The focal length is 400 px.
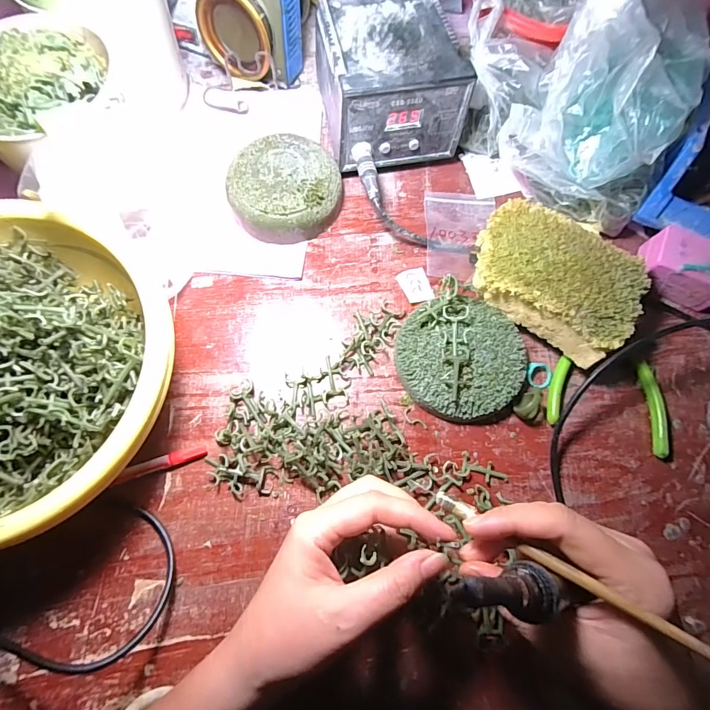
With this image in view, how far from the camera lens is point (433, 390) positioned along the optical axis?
0.33 metres

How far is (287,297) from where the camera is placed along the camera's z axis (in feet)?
1.19

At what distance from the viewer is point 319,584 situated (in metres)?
0.21

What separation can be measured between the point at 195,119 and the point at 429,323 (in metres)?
0.32

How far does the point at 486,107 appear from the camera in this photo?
38.5 centimetres

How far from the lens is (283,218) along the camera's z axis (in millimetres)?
350

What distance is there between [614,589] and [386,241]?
0.30 m

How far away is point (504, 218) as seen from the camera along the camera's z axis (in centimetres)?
35.8

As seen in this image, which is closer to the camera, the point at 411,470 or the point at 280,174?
the point at 411,470

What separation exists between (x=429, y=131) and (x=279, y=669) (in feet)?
1.35

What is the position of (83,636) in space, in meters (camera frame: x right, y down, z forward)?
(-0.191, 0.197, 0.274)

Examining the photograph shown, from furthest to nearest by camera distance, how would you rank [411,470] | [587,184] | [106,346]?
[587,184] → [411,470] → [106,346]

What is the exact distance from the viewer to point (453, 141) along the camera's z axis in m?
0.39

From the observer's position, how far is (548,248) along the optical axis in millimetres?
335

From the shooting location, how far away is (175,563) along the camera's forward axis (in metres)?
0.29

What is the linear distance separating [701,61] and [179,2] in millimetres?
465

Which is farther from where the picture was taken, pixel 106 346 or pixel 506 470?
pixel 506 470

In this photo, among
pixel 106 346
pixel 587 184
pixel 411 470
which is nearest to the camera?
pixel 106 346

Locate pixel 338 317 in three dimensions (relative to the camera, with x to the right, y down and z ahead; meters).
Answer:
(-0.016, -0.033, 0.358)

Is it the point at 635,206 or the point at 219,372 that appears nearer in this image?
the point at 219,372

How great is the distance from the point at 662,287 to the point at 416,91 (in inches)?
11.00

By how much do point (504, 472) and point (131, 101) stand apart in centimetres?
48.0

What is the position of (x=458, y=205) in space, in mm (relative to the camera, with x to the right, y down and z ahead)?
(102, -149, 402)
